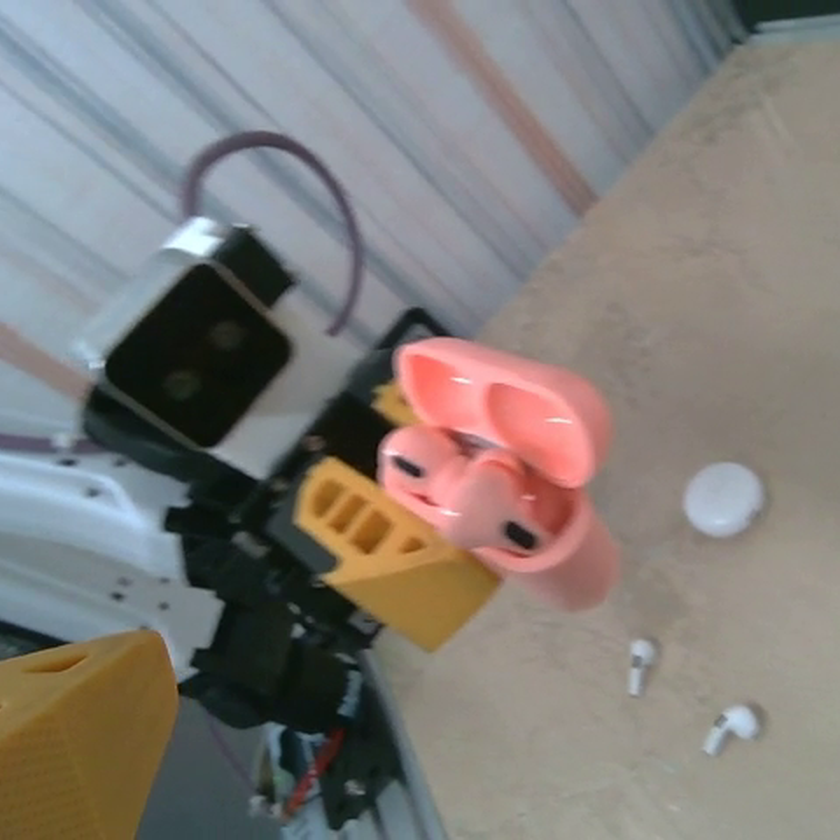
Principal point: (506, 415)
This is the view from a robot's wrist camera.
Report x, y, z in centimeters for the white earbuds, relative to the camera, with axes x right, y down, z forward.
(8.2, 14.9, 41.1)

